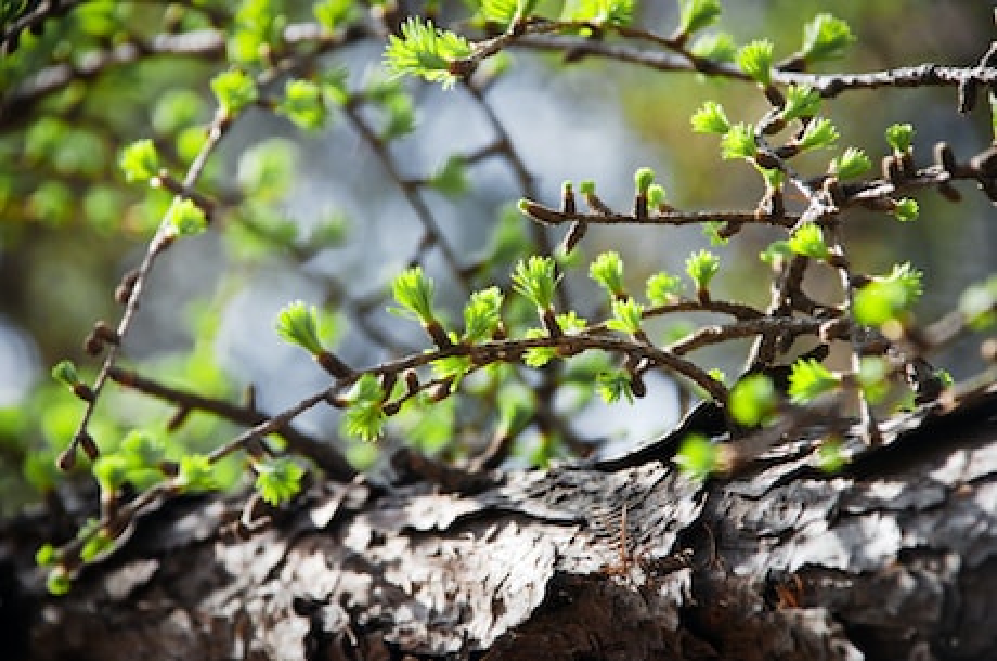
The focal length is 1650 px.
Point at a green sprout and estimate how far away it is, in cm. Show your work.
Pixel: (425, 50)
Opposite edges: (389, 44), (467, 57)
Apparent span = sqrt((467 - 389)^2 + (57 - 44)^2) = 79 px
Real span: about 1.4 cm
Depth = focal length * real span / apparent span = 1650 * 1.4 / 79 = 29.2 cm
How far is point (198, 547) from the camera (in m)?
0.36
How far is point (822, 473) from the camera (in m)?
0.28
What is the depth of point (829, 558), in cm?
26.7
